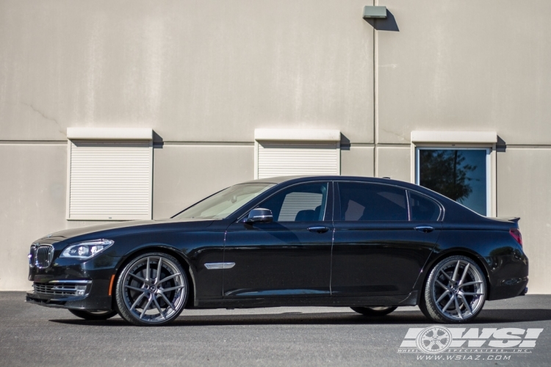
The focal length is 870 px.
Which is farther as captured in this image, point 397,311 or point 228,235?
point 397,311

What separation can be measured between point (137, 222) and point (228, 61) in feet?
20.9

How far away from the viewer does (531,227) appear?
14.6m

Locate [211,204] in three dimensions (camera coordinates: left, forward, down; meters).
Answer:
(0.69, 9.30, 0.22)

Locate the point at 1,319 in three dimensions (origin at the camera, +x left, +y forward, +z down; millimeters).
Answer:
(2822, 8992, 1405)

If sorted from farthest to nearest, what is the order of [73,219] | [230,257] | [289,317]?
[73,219] > [289,317] > [230,257]

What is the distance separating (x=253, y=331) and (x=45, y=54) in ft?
26.6

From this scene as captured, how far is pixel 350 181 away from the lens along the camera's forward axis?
8992 millimetres

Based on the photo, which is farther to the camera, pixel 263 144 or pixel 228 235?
pixel 263 144

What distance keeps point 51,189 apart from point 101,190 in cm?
80

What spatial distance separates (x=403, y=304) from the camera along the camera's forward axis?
8758 mm

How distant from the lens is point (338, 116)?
14.5 metres

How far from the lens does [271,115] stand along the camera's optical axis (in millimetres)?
14430

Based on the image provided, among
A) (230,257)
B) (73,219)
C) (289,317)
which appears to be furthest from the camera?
(73,219)

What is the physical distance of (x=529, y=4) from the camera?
15.0 m

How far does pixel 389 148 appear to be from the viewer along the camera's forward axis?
1458cm

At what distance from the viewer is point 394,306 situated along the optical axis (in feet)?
29.5

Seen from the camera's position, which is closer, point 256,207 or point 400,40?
point 256,207

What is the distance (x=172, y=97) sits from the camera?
1436 centimetres

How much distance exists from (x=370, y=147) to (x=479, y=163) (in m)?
1.90

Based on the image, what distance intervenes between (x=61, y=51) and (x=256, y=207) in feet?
23.3

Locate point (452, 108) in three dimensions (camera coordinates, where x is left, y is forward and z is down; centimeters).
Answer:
(-299, 1472, -126)

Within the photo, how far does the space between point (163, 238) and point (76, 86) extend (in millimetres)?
6886
